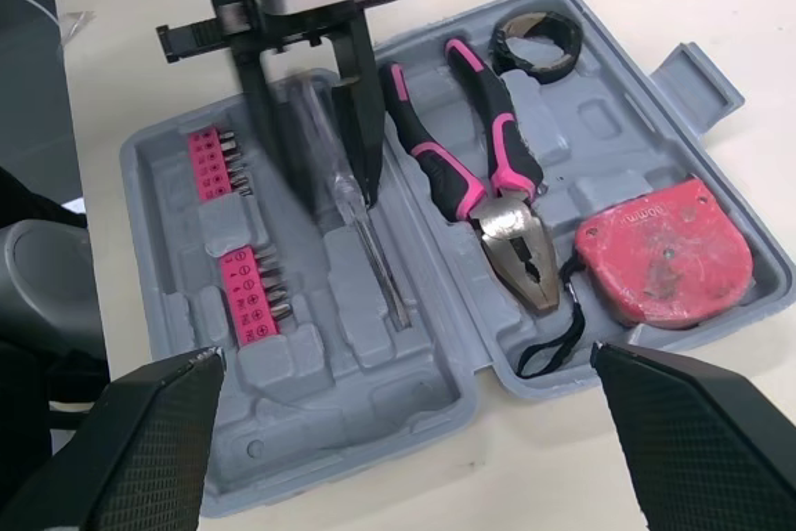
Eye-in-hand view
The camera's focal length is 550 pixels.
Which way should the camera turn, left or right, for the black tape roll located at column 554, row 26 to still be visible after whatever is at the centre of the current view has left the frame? Right.
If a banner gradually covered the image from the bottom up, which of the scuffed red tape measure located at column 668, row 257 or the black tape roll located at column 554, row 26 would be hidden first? The scuffed red tape measure.
